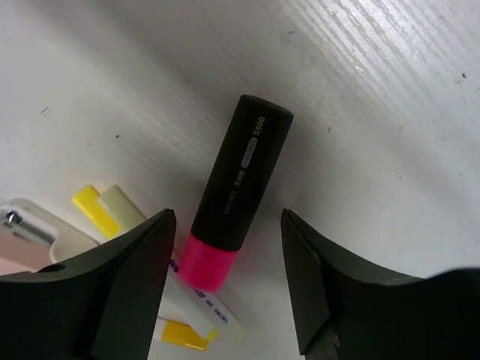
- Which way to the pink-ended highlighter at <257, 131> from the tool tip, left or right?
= right
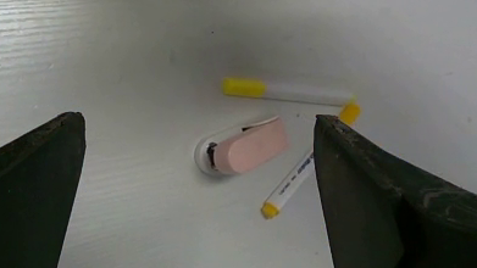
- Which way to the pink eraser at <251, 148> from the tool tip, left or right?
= right
